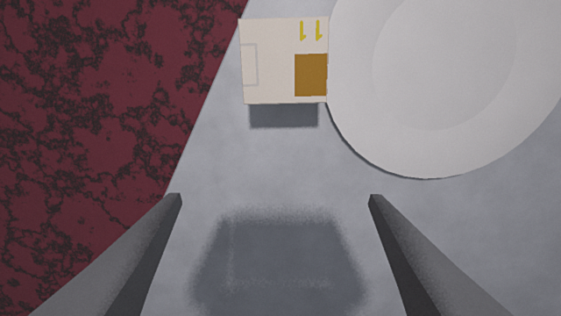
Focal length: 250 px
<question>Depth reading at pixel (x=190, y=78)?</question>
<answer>Looks like 86.3 cm.</answer>
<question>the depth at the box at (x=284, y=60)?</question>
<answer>About 19.1 cm.</answer>
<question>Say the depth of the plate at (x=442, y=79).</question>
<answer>About 26.1 cm from the camera.</answer>
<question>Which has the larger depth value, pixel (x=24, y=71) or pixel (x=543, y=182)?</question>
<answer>I think pixel (x=24, y=71).</answer>
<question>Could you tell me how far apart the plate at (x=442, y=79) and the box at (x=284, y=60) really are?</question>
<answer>It comes to 18.1 cm.</answer>
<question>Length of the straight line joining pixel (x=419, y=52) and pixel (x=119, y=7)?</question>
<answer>I get 93.9 cm.</answer>
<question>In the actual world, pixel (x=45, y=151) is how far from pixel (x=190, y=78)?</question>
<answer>Estimated: 64.5 cm.</answer>
